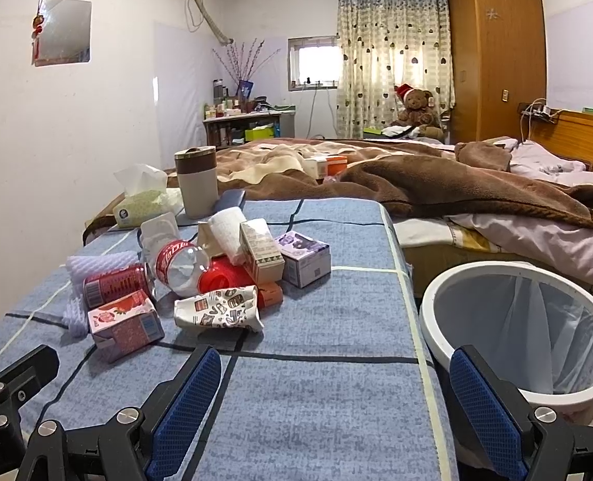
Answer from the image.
1. Estimate the distance that separates the spot at pixel 209,369 and the white bin located at 521,331. I need it in mm. No need to be exact. Answer in JSON.
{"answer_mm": 414}
2. Of the two, the bed located at 468,191 and the spot at pixel 459,90, which is closest to the camera? Answer in JSON.
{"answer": "bed located at 468,191"}
3. Say the depth of the white bin located at 521,331. I need it in mm. No need to be exact. Answer in JSON.
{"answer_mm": 338}
4. How much distance lies between the spot at pixel 138,129 and the bed located at 468,191, point to point, in mm? No need to be exact. Answer in JSON.
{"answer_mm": 1880}
5. Which is the more distant of the spot at pixel 96,115 and the spot at pixel 138,129? Answer in JSON.
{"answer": "spot at pixel 138,129"}
